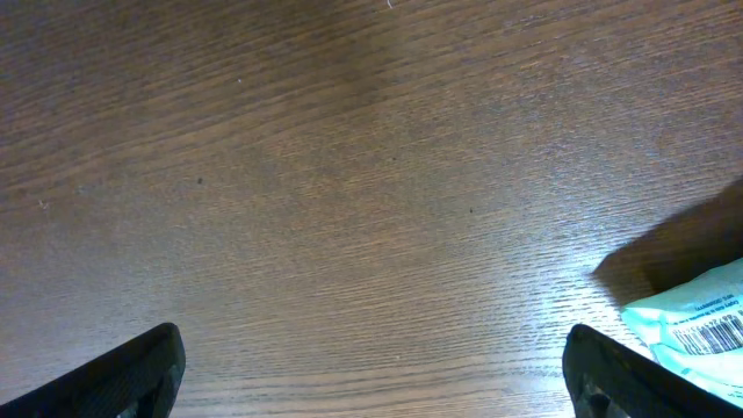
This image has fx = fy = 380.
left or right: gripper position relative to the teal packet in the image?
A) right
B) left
B
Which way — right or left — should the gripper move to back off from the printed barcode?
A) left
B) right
A
